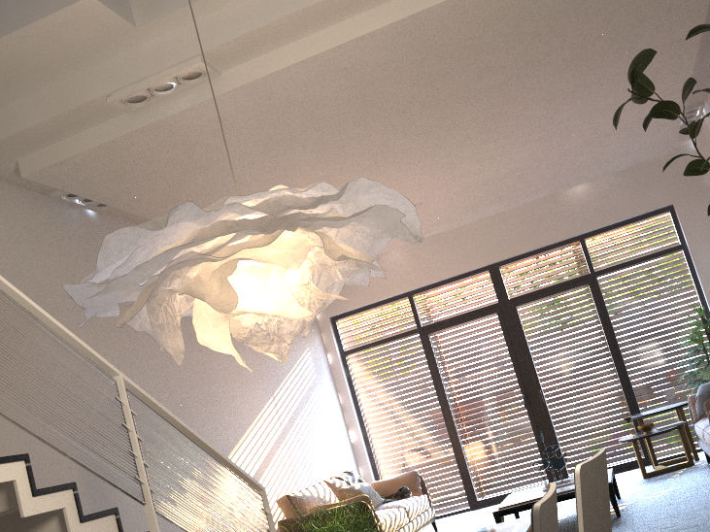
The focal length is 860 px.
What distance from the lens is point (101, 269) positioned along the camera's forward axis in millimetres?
2456

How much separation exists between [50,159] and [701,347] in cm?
682

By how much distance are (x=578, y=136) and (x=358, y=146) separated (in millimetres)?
2572

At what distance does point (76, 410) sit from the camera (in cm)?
429

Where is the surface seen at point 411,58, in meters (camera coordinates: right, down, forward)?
(0.36, -1.32, 5.59)

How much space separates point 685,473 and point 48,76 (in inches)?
272

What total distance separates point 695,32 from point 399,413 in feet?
24.1

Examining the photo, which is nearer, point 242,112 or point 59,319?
point 242,112

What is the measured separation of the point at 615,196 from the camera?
34.5 feet

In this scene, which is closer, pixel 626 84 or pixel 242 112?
pixel 242 112

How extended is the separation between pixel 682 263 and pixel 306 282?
28.0 ft

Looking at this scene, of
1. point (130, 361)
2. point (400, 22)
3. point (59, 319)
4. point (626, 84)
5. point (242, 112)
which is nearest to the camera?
point (400, 22)

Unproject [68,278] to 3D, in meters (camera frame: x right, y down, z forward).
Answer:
(-2.10, 0.09, 6.34)

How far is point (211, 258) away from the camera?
240 cm

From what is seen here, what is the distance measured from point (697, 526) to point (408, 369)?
5.72 m

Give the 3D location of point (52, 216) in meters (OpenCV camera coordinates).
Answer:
(-2.23, -0.36, 6.43)

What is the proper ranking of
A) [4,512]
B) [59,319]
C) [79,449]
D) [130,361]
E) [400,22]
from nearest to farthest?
[4,512], [79,449], [400,22], [59,319], [130,361]

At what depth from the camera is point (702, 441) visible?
8451 mm

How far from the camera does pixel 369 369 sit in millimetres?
11345

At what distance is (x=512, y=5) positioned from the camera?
17.2ft

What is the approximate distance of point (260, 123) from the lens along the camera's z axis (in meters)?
5.93

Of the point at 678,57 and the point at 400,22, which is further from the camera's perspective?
the point at 678,57

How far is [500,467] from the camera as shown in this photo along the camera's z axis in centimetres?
1068
